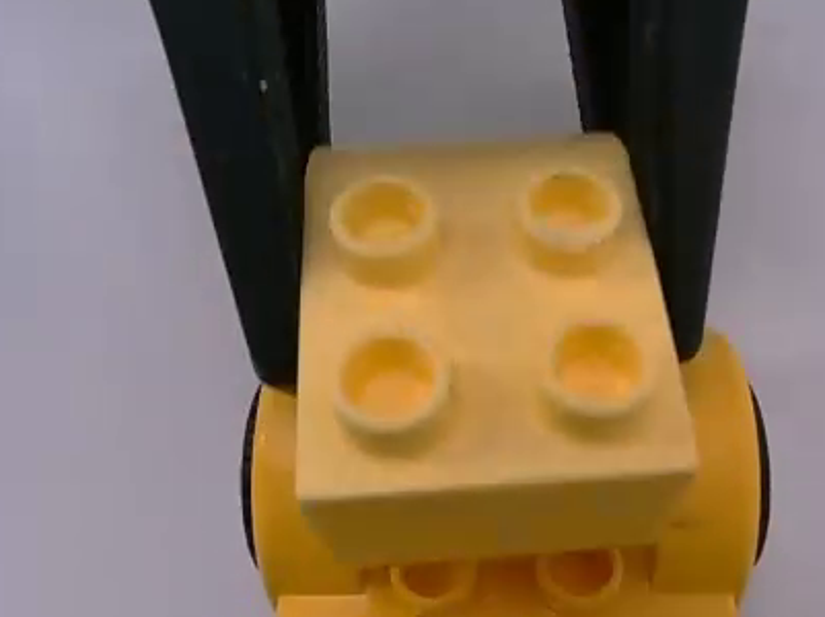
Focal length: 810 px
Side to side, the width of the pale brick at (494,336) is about 3.3 cm.
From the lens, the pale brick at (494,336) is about 7.2 cm away.
